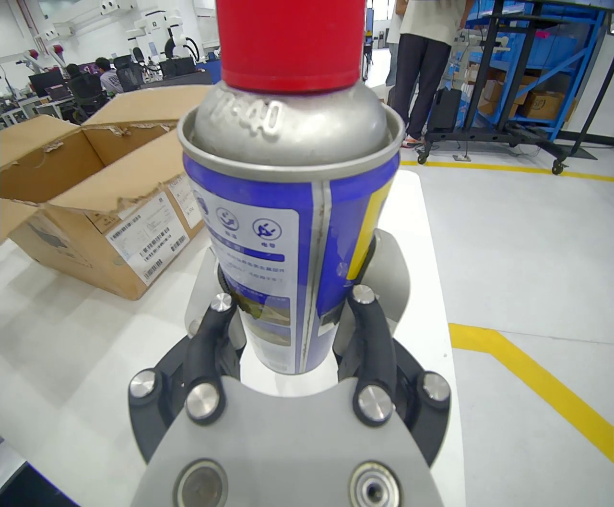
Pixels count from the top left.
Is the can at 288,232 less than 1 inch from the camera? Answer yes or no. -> no
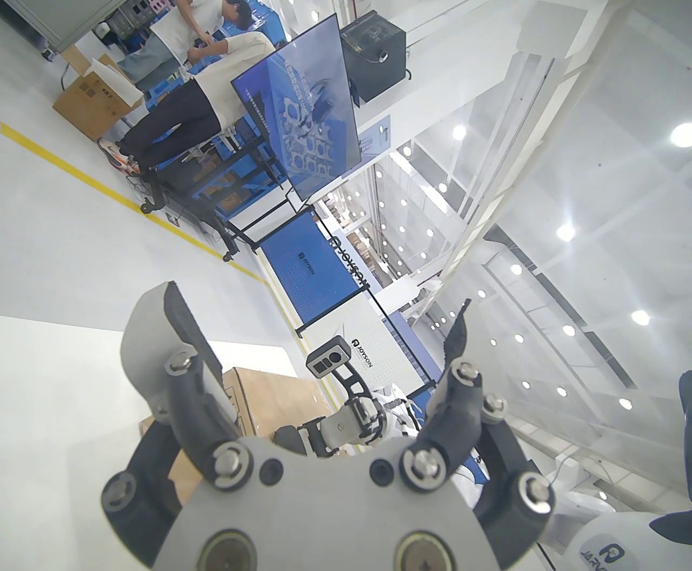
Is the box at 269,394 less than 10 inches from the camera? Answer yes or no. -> no
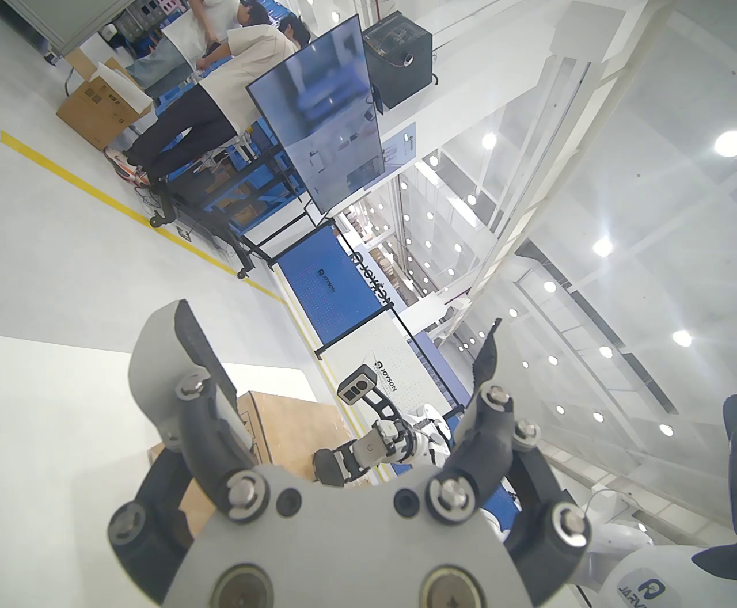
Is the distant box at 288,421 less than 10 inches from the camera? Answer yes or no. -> no
